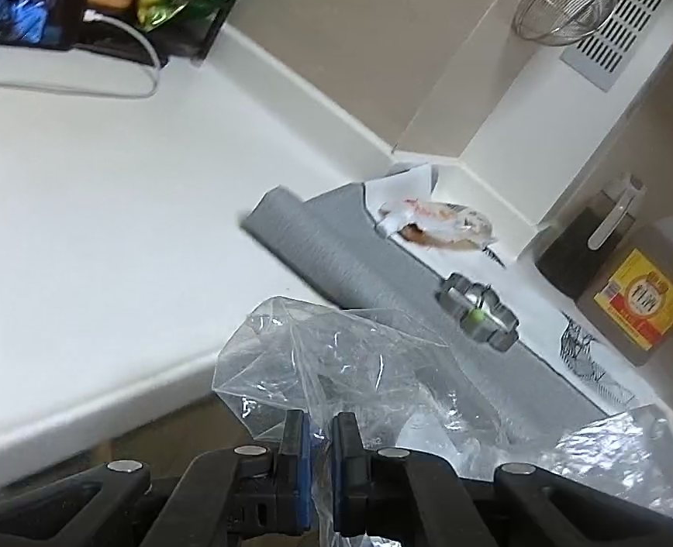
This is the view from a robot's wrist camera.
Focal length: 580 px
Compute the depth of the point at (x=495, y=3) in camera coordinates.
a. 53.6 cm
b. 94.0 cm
a.
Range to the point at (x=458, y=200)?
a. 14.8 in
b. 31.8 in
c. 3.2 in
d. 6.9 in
b.
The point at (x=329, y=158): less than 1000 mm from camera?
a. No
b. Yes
b.
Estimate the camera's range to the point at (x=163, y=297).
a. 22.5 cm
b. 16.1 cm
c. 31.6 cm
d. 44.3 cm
c.
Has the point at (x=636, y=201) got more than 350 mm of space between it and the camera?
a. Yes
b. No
a.
